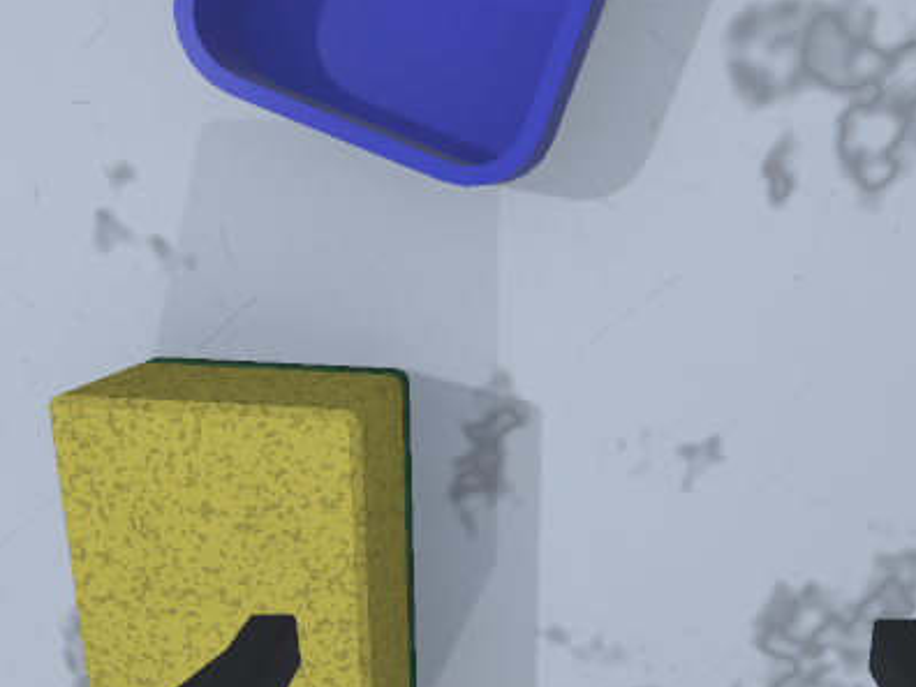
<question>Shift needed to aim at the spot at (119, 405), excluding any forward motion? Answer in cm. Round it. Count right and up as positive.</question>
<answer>-10, 0</answer>
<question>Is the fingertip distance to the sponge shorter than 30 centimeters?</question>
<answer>Yes</answer>
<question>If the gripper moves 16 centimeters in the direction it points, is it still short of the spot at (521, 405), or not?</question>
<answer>No</answer>
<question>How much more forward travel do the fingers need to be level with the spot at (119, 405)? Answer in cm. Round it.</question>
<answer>9</answer>
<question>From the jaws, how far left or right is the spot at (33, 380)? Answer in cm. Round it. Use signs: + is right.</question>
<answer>-15</answer>
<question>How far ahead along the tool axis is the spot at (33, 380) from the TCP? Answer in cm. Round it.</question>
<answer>13</answer>
